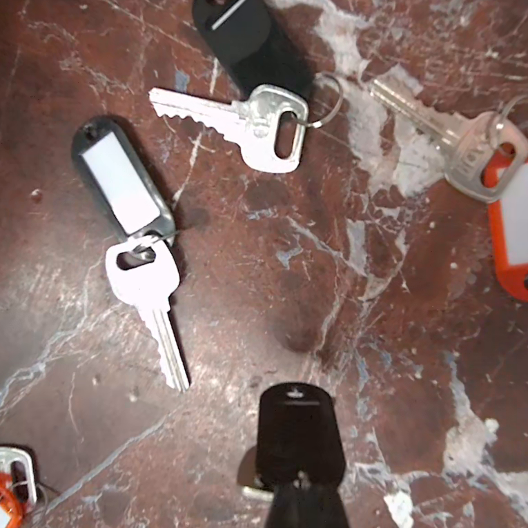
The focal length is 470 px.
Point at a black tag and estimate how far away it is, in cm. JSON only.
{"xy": [260, 56], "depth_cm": 14.9}
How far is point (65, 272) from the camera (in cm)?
16.4
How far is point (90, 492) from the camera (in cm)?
17.3
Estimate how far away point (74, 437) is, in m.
0.171
